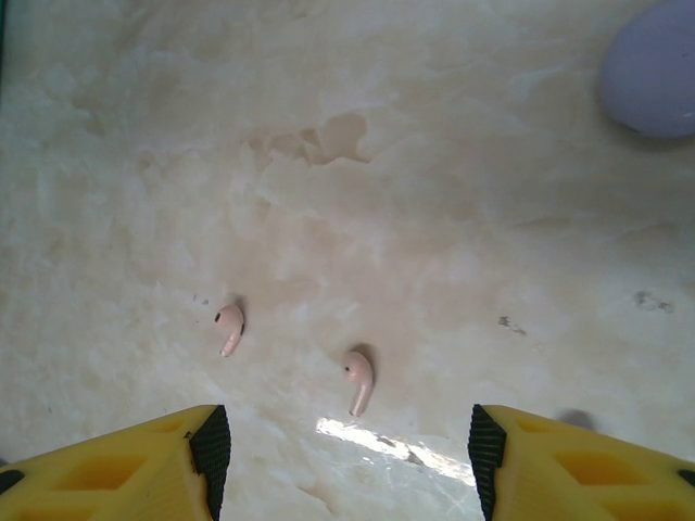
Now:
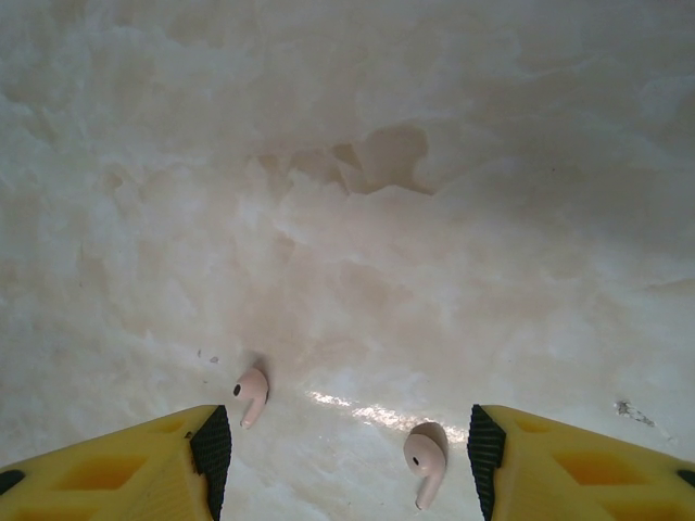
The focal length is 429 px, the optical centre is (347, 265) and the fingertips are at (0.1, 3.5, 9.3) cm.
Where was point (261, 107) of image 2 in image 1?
[253, 105]
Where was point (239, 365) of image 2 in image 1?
[223, 305]
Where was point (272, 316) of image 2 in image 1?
[250, 264]
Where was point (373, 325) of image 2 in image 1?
[324, 266]
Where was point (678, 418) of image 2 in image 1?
[543, 327]
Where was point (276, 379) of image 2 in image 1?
[251, 315]
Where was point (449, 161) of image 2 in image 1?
[381, 137]
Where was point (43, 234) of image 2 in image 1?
[87, 208]
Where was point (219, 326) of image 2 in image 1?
[211, 274]
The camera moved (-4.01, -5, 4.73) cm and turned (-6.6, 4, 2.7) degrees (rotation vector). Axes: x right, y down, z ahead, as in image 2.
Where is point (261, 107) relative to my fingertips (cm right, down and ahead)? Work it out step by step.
Match in image 1: (253, 105)
Lens distortion: small
With the camera's turn undone = (253, 105) rotated by (6.6, -4, -2.7) degrees = (206, 48)
Shift in y = 48 - 107 = -59 px
Pixels from centre = 48 - 265 = -217 px
Depth = (focal length * move down - pixels from centre * move ahead) / shift = (429 * (-5) - (-217) * 4.73) / (-59) = (-2145 - (-1026.41)) / (-59) = -1118.59 / (-59) = 19.0 cm
Right of the camera = (x - centre x) * depth / focal length = (261 - 347) * 19.0 / 429 = -3.8 cm
Down from the camera = (y - centre y) * depth / focal length = (107 - 265) * 19.0 / 429 = -7.0 cm
From the fingertips = (right, down, depth) - fingertips = (-3.8, -7.0, 19.0) - (0.1, 3.5, 9.3) = (-3.9, -10.5, 9.7) cm
Is that point where the fingertips would close? no
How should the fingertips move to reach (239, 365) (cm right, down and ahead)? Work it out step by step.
Match in image 1: (223, 305)
Lens distortion: small
With the camera's turn undone = (223, 305) rotated by (6.6, -4, -2.7) degrees = (191, 262)
Shift in y = 262 - 365 = -103 px
Pixels from centre = 262 - 265 = -3 px
Depth = (focal length * move down - pixels from centre * move ahead) / shift = (429 * (-5) - (-3) * 4.73) / (-103) = (-2145 - (-14.19)) / (-103) = -2130.81 / (-103) = 20.7 cm
Right of the camera = (x - centre x) * depth / focal length = (239 - 347) * 20.7 / 429 = -5.2 cm
Down from the camera = (y - centre y) * depth / focal length = (365 - 265) * 20.7 / 429 = 4.8 cm
From the fingertips = (right, down, depth) - fingertips = (-5.2, 4.8, 20.7) - (0.1, 3.5, 9.3) = (-5.3, 1.3, 11.4) cm
Is that point where the fingertips would close? no
